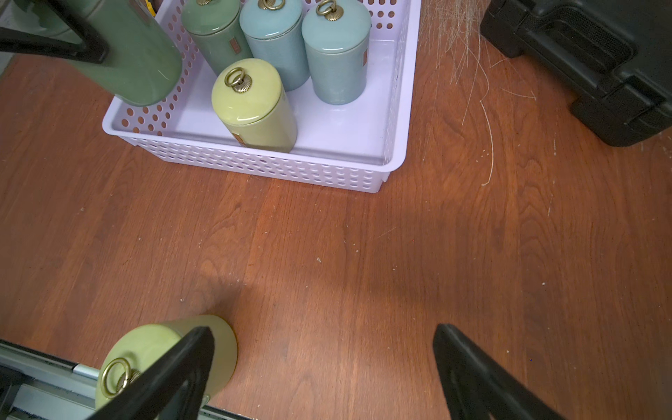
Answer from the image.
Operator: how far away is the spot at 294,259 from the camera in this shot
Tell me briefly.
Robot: Roughly 28.0 centimeters from the viewpoint.
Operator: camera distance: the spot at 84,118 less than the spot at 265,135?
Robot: no
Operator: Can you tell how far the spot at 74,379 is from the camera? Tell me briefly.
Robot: 25.7 centimeters, roughly.
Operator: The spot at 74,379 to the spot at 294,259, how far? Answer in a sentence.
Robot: It's about 28.1 centimeters.
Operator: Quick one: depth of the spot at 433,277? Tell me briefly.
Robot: About 26.5 centimeters.
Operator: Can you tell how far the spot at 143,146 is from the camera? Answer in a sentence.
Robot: The spot at 143,146 sits about 28.2 centimeters away.
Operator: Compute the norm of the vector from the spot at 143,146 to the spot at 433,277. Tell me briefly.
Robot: Roughly 37.5 centimeters in a straight line.
